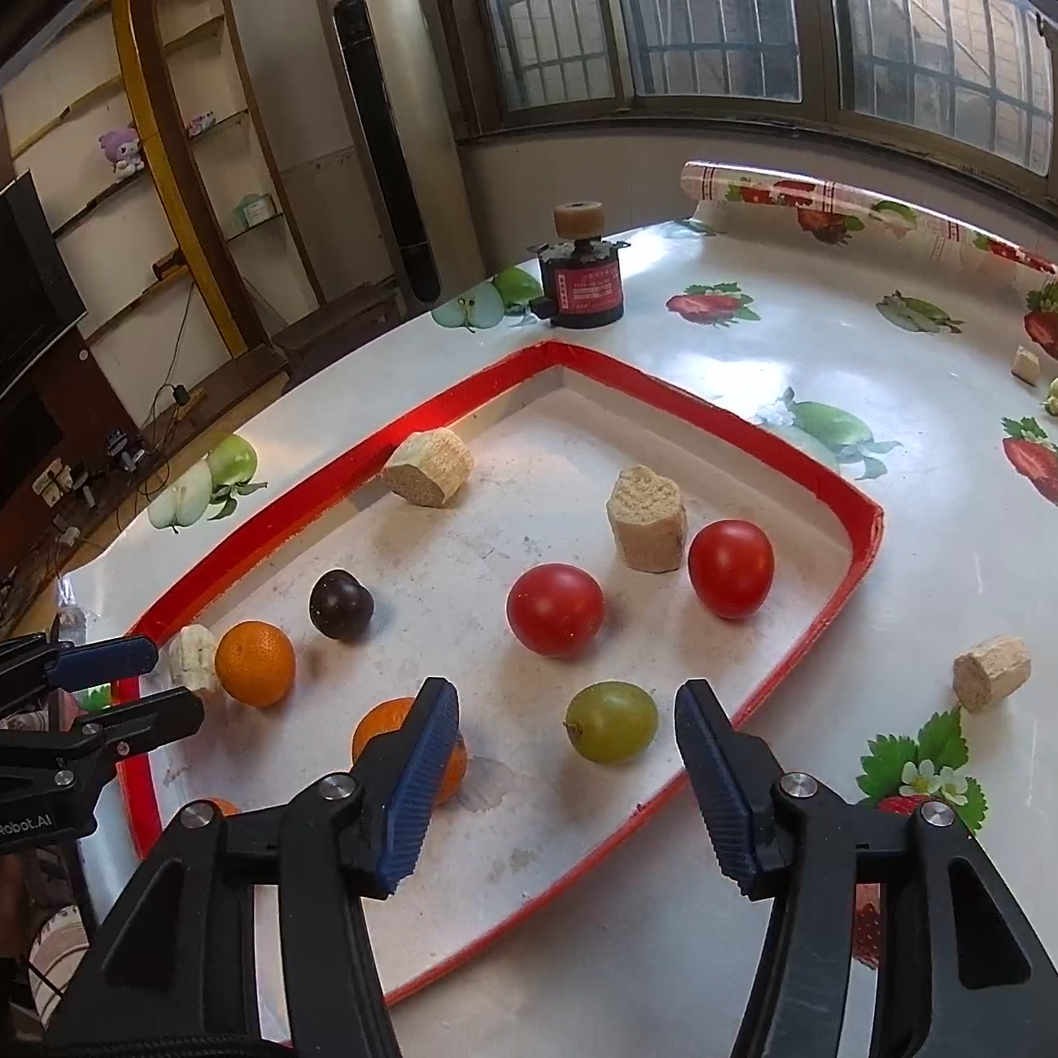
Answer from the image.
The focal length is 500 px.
Question: What's the minimum gripper opening that fits around the green grape?
Answer: 1.1 inches

Question: As seen in the photo, which lies farther from the camera: the dark plum or the green grape?
Answer: the dark plum

Question: From this vantage point, how far off is the red-rimmed tray?
Answer: 6.1 inches

